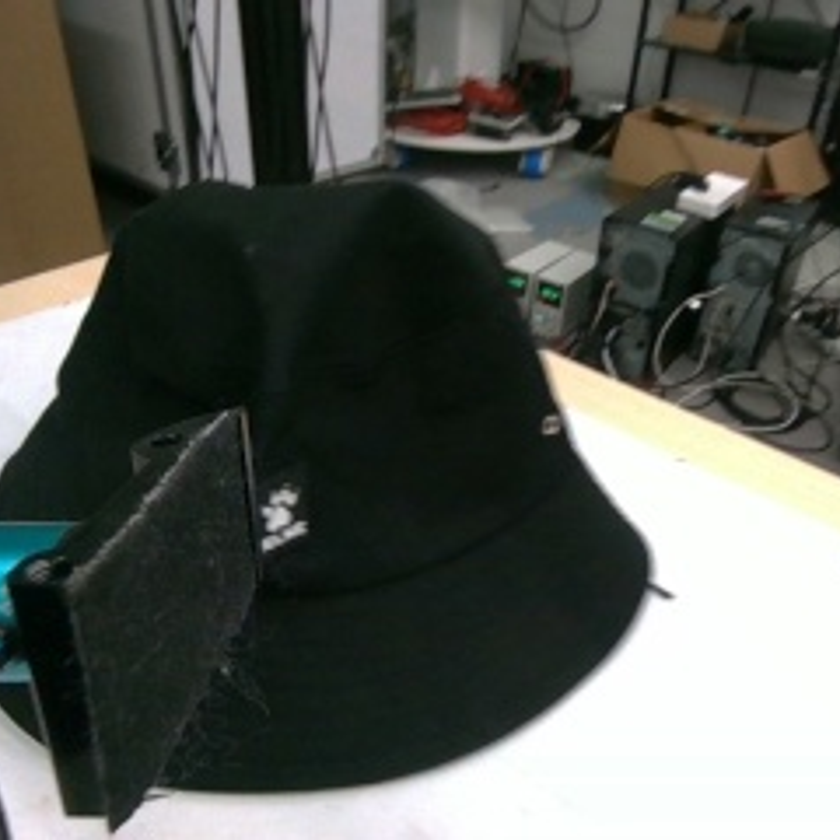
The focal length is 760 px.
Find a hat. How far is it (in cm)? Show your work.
Location: (306, 306)
Edges: (153, 207), (432, 765)
Size in the image = √((432 - 153)² + (765 - 207)²) = 624 px
True size ≈ 22.5 cm
Depth = focal length × true size / size in the image = 760 × 22.5 / 624 = 27.4 cm
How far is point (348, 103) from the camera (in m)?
2.281
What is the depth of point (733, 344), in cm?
175.9
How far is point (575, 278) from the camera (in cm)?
181.2
